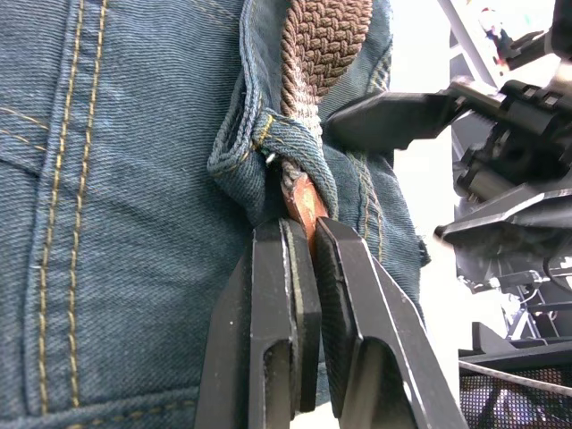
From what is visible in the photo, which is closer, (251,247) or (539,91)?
(251,247)

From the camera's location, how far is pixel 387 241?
153mm

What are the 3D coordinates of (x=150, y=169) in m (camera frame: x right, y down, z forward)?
(-0.035, -0.012, 0.093)

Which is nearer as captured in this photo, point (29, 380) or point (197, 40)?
point (29, 380)

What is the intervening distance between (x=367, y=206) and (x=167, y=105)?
0.301ft

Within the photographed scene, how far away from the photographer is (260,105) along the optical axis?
0.310 ft

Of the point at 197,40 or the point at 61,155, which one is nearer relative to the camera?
the point at 61,155

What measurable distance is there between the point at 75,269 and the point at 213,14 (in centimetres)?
9.9

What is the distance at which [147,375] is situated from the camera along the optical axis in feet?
0.26

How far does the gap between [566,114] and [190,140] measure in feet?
0.53

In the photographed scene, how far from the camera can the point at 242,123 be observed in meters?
0.09

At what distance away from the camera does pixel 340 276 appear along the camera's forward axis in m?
0.07

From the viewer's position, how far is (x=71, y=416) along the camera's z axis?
0.07m

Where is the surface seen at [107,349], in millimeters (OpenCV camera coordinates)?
(-38, 29, 74)

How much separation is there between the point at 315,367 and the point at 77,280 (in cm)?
5.3

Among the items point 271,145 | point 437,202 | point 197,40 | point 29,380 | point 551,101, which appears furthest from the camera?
point 437,202

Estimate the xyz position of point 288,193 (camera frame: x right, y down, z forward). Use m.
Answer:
(0.001, -0.005, 0.089)

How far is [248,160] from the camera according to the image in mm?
89

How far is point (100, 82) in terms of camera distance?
0.298 ft

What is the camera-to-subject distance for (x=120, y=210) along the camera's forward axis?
85mm

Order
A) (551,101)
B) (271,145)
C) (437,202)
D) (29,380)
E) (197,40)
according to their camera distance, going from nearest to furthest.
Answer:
1. (29,380)
2. (271,145)
3. (197,40)
4. (551,101)
5. (437,202)

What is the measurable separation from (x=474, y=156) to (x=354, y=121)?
3.19 inches
